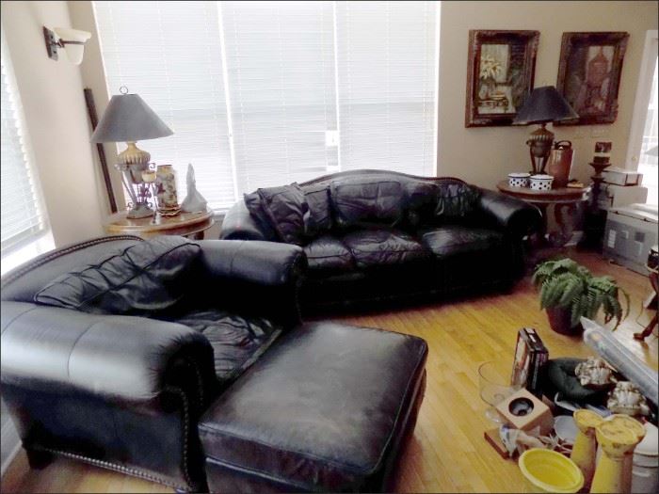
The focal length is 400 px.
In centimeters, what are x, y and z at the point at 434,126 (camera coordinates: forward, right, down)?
(267, 70, -81)

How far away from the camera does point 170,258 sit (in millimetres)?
1377

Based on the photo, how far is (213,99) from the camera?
2350mm

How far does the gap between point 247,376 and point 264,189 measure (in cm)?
132

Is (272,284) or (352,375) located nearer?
(352,375)

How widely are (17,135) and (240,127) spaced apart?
1999 millimetres

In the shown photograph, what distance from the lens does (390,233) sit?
2.28 m

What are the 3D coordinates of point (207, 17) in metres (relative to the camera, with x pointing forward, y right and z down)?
(2.18, -0.66, -1.25)

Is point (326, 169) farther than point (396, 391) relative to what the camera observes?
Yes

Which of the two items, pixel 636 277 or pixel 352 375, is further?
pixel 352 375

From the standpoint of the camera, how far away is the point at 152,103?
222 cm

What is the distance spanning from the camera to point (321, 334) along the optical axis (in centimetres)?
127

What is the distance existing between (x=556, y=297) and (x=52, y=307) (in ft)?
5.53

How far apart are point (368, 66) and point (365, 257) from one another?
1.27 meters

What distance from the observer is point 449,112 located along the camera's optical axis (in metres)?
2.61

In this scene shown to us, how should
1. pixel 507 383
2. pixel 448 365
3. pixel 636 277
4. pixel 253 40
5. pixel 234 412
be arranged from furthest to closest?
pixel 253 40, pixel 448 365, pixel 507 383, pixel 234 412, pixel 636 277

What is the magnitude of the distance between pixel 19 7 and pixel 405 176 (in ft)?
7.59

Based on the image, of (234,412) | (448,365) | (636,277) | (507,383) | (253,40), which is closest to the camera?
(636,277)

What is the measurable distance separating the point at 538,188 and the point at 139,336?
2325 mm

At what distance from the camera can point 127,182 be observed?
188 cm

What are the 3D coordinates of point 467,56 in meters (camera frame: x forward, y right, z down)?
(2.50, 0.86, -1.19)

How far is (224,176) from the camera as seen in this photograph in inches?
97.7

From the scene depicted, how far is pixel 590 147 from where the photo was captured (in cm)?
140
